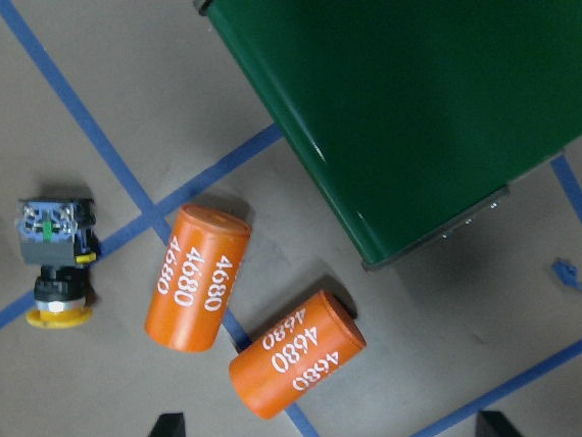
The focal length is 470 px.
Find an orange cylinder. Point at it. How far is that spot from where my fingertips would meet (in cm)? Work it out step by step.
Where the fingertips would meet: pixel (332, 416), depth ~ 16.0 cm
Orange cylinder: pixel (207, 244), depth ~ 26.7 cm
Forward = object depth - fingertip depth = 26.7 - 16.0 = 10.7 cm
Right of the fingertips ~ -6.3 cm
Down from the fingertips ~ -5.8 cm
Total distance = sqrt(forward**2 + right**2 + down**2) = sqrt(10.7**2 + (-6.3)**2 + (-5.8)**2) = 13.7 cm
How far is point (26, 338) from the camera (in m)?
0.328
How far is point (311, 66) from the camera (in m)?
0.223
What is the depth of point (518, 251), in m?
0.318
